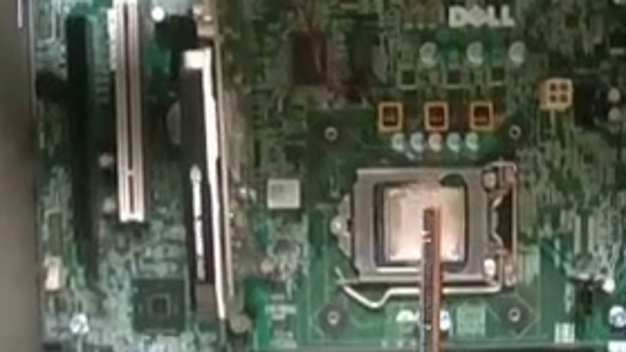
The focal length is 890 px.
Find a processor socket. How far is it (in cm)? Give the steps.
Position in the image: (476, 198)
Endpoints: (335, 221), (514, 224)
Size in pixels = √((514 − 335)² + (224 − 221)²) = 179 px
Actual size ≈ 7.3 cm
Distance from the camera = focal length × actual size / size in pixels = 890 × 7.3 / 179 = 36.3 cm
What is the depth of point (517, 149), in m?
0.364
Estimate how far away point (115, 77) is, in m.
0.346
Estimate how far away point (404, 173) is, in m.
0.360
